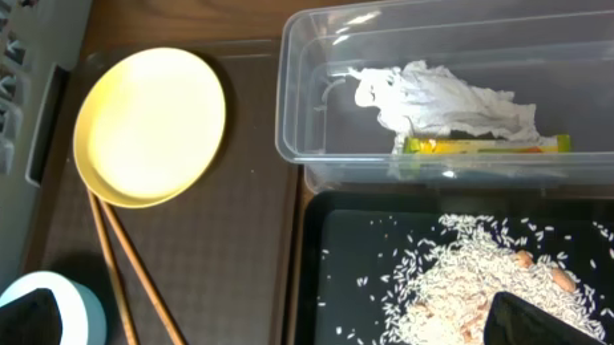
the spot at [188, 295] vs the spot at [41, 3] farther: the spot at [41, 3]
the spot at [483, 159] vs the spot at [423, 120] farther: the spot at [423, 120]
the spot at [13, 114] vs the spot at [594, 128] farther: the spot at [13, 114]
